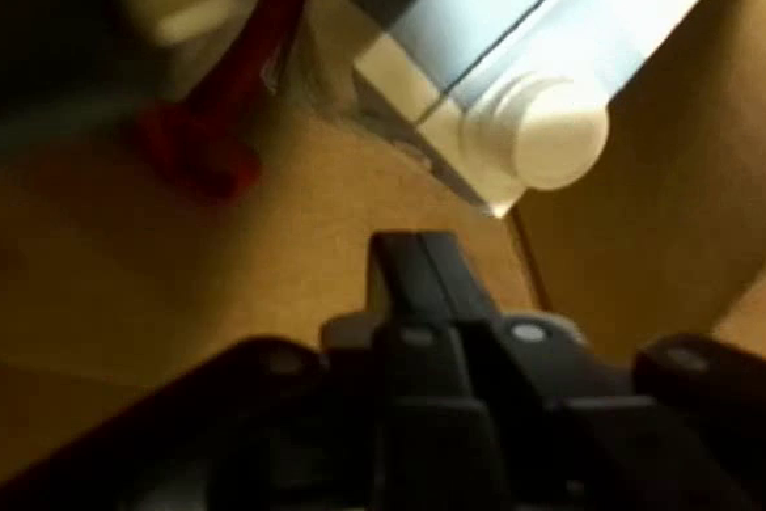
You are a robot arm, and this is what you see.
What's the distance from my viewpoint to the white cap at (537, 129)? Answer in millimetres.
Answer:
The distance between the lens and the white cap at (537, 129) is 211 mm.
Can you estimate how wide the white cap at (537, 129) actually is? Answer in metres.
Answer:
Edge to edge, the white cap at (537, 129) spans 0.027 m.
